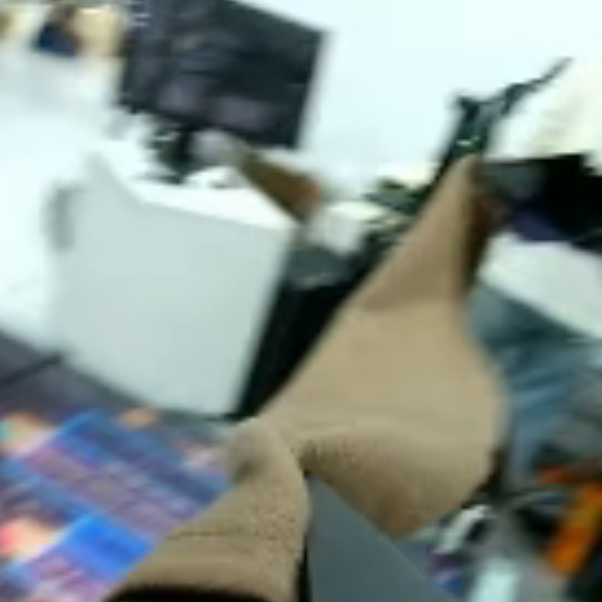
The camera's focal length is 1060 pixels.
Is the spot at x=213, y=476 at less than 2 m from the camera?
Yes.

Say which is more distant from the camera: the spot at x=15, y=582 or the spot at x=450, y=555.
The spot at x=450, y=555.

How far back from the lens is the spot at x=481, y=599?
Around 1.24 m.

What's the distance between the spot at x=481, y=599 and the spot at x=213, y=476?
Around 0.36 m.

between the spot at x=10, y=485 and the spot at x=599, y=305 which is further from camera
The spot at x=599, y=305.

